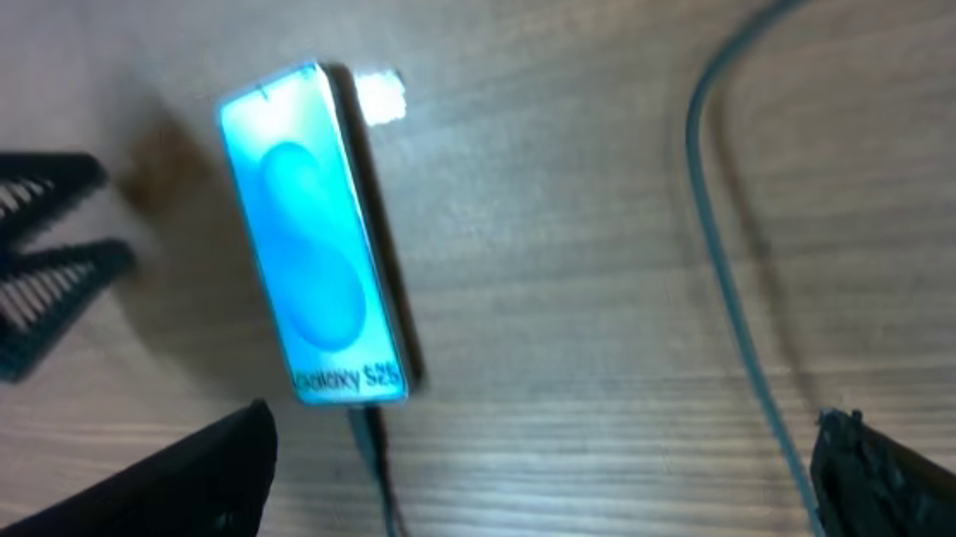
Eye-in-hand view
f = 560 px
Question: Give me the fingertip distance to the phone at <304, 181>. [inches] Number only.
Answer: 7.3

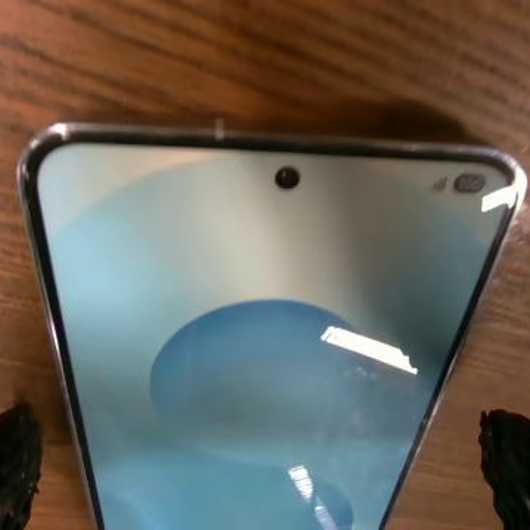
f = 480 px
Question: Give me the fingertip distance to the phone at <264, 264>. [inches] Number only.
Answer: 1.5

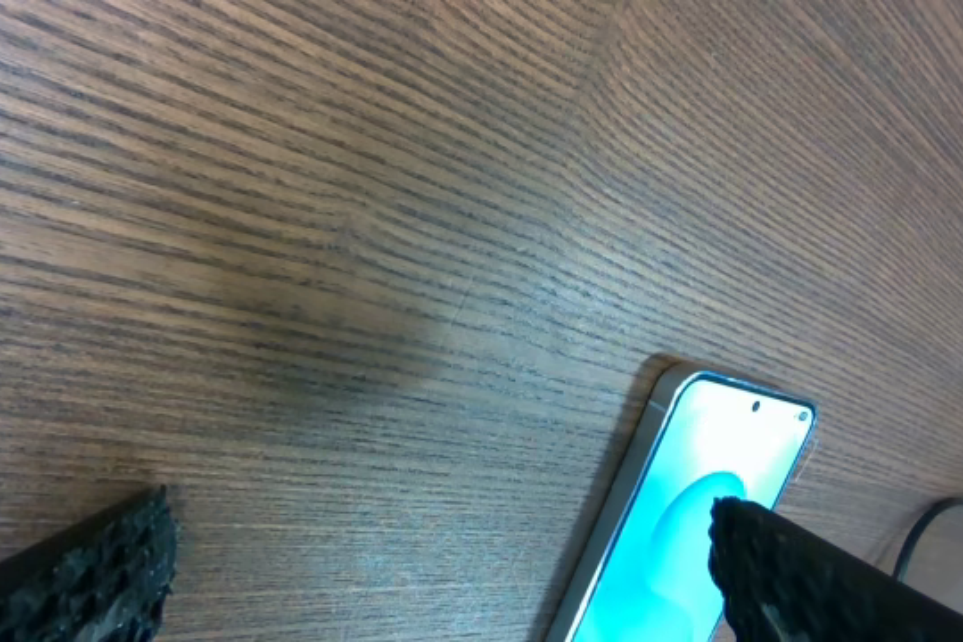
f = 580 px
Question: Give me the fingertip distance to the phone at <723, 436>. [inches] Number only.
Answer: 3.8

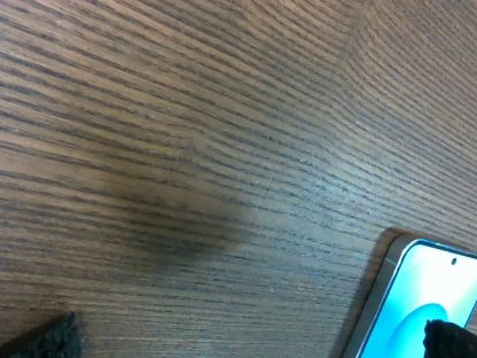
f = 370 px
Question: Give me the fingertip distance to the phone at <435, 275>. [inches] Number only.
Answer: 3.8

